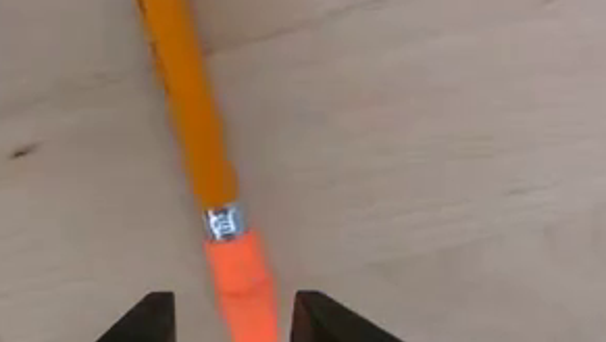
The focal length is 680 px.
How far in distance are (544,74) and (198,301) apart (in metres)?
0.07

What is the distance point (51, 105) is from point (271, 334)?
0.06 meters

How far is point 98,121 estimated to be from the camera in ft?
0.39

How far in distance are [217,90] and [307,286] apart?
42 millimetres

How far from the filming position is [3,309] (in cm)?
12.4

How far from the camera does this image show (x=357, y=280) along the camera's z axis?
0.14m

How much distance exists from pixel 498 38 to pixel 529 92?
1.2 centimetres

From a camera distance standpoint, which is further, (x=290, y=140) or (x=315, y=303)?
(x=290, y=140)

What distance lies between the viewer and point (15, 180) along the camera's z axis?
4.64 inches

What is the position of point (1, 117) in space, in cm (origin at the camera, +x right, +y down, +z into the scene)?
(-5.4, -1.0, 11.4)

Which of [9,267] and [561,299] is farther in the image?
[561,299]

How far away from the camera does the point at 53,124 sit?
11.6 cm

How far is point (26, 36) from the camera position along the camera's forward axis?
0.11 m

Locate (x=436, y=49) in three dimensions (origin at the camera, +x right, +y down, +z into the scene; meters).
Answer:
(0.022, -0.021, 0.125)

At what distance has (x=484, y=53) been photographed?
0.417ft

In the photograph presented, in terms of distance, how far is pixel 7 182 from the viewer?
0.386ft

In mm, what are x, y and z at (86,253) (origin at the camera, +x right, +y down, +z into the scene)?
(-42, 16, 124)

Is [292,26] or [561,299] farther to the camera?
[561,299]

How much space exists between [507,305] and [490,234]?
0.052 ft

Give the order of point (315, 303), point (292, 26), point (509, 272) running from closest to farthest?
point (315, 303), point (292, 26), point (509, 272)

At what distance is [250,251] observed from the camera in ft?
0.41

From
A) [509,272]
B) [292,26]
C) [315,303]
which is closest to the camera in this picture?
[315,303]
